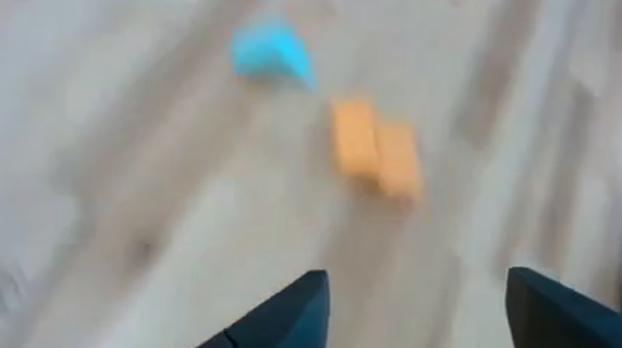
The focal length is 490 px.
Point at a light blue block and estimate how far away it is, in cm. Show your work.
Location: (267, 44)
Edge pixels: (232, 43), (308, 57)
Size in pixels = √((308 − 232)² + (57 − 43)²) = 77 px
True size ≈ 6.2 cm
Distance = focal length × true size / size in pixels = 490 × 6.2 / 77 = 39.5 cm
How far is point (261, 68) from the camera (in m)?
0.358
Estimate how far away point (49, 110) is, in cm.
31.3
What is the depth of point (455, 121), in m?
0.416
